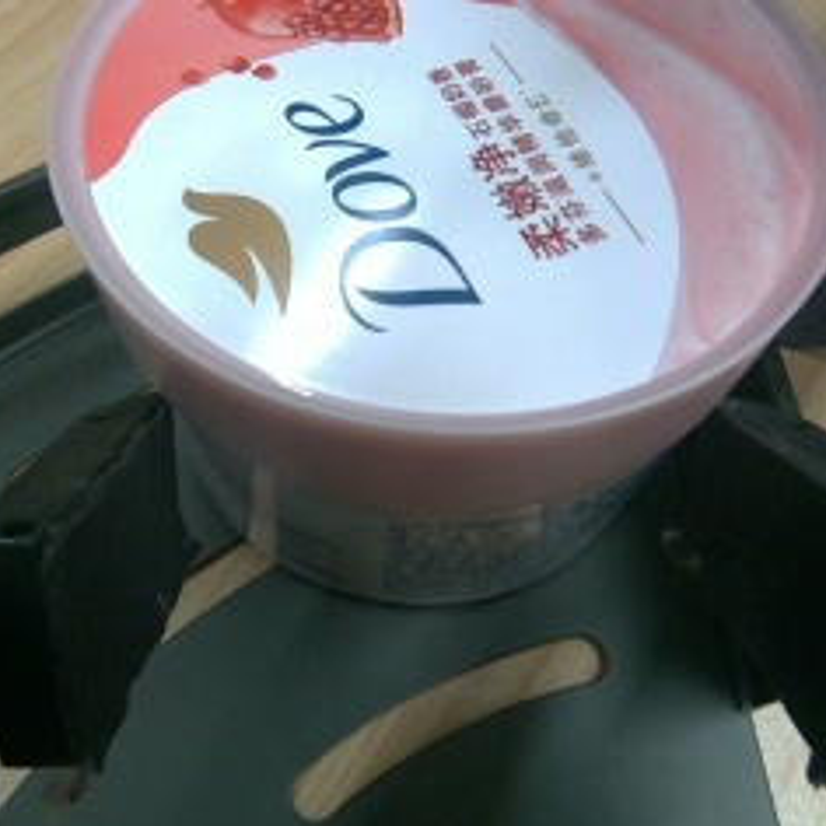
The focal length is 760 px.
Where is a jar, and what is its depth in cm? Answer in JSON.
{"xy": [446, 225], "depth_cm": 7.3}
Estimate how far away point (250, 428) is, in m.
0.070
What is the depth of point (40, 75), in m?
0.213
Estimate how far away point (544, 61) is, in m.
0.098
